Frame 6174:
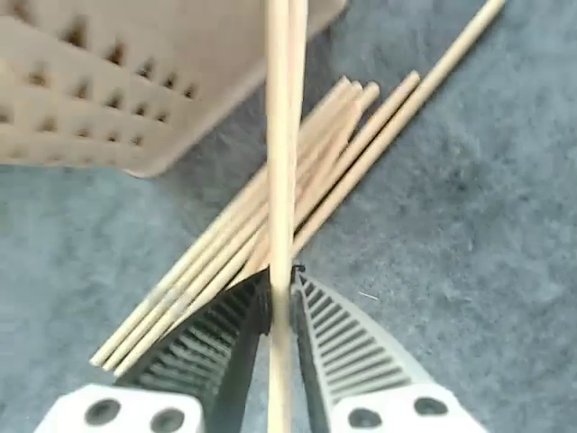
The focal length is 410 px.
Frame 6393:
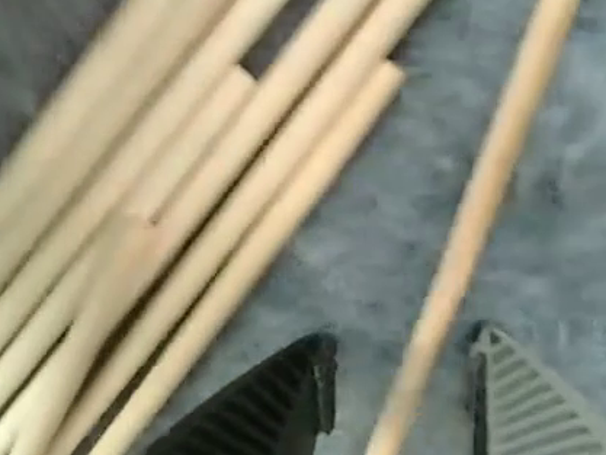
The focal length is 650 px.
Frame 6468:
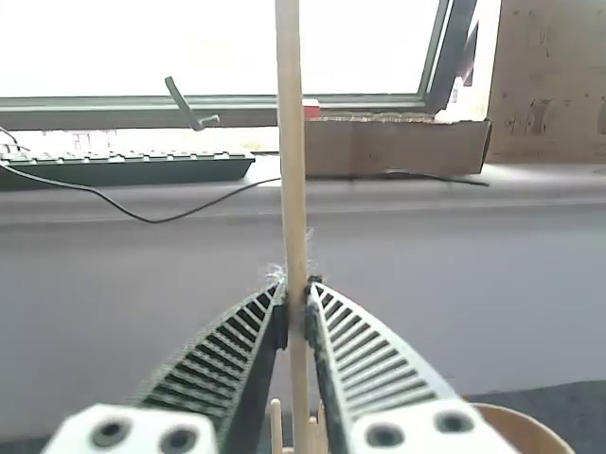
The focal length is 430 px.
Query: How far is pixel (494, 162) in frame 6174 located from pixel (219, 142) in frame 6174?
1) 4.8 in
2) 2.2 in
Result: 1
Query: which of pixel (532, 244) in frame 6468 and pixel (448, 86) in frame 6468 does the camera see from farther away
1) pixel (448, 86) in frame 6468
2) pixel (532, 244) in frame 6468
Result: 1
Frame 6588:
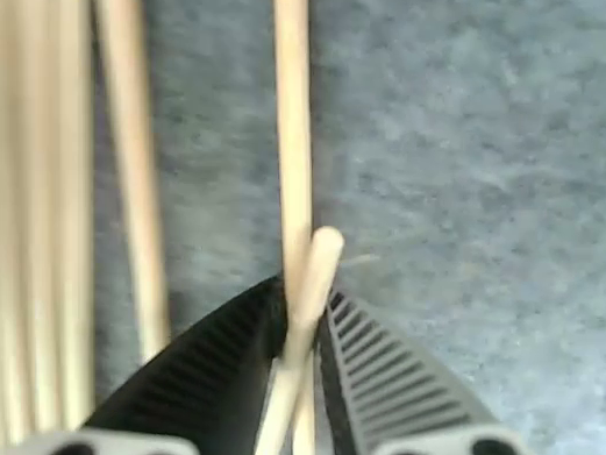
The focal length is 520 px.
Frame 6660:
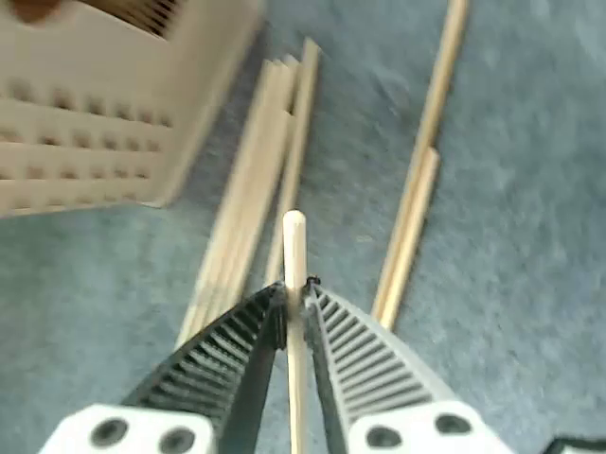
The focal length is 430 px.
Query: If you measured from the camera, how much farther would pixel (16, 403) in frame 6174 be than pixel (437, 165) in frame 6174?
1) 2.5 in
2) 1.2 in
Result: 1
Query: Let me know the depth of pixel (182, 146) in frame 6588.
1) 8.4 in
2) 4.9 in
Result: 2
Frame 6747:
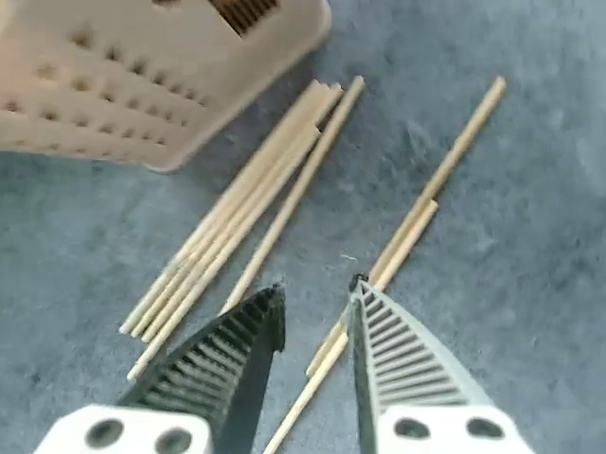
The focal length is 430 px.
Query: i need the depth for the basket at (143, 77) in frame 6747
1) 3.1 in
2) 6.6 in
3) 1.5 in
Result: 2
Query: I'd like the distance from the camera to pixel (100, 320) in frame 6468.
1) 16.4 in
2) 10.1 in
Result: 1
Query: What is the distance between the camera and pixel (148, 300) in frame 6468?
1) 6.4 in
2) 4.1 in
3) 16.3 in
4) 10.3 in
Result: 3
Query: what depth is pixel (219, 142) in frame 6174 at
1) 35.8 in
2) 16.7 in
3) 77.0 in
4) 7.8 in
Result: 4
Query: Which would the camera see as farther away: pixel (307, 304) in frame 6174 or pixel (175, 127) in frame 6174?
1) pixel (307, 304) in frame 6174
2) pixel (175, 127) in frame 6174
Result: 2
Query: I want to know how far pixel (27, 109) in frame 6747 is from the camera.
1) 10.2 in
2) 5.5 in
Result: 2
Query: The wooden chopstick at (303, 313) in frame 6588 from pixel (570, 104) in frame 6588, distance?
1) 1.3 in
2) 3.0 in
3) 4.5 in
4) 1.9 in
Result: 2
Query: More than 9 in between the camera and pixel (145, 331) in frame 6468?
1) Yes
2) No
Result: 1
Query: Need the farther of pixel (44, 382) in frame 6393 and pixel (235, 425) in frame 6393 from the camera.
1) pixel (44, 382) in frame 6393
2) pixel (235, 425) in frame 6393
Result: 1
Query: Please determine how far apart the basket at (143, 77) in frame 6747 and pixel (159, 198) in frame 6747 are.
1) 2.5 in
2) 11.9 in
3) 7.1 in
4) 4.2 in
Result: 4
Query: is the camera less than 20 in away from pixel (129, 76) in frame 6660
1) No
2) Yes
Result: 2
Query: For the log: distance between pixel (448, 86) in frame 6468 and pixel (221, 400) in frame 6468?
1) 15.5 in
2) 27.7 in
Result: 2
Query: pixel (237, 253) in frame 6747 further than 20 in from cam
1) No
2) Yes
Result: 1
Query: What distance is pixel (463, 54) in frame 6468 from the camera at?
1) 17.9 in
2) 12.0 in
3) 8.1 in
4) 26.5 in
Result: 4
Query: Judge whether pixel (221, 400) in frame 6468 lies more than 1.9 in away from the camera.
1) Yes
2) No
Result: 1
